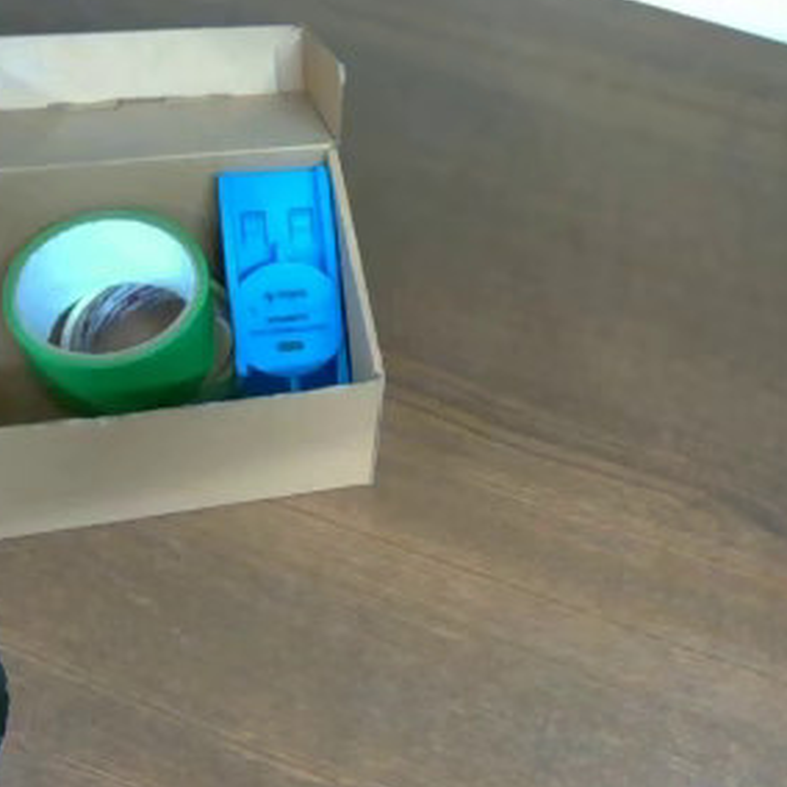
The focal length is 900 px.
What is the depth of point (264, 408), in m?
0.362
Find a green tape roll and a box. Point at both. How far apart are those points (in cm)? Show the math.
Green tape roll: pixel (103, 270), depth ≈ 45.2 cm
Box: pixel (54, 128), depth ≈ 43.4 cm
Difference across the image ≈ 7.0 cm
Depth difference = 45.2 - 43.4 = 1.8 cm
Distance = √(difference across the image² + depth difference²) = √(7.0² + 1.8²) = 7.2 cm
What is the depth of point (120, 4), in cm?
64.0
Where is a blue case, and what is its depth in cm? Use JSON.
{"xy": [275, 200], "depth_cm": 43.4}
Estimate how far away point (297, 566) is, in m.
0.417
